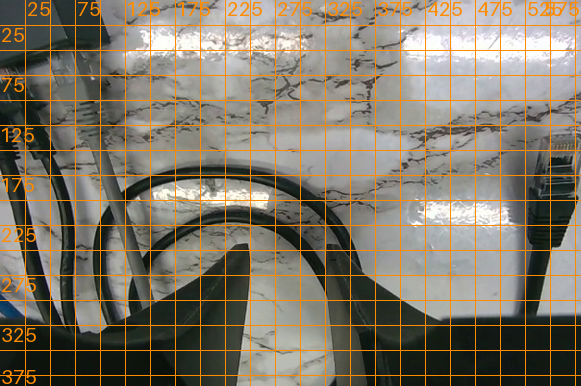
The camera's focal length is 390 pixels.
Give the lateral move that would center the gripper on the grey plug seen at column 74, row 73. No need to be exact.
left 8 centimeters
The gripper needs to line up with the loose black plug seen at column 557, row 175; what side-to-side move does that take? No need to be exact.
right 9 centimeters
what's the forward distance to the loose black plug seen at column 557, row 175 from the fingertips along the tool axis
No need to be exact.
1 centimeter
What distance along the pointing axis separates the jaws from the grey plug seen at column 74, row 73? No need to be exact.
5 centimeters
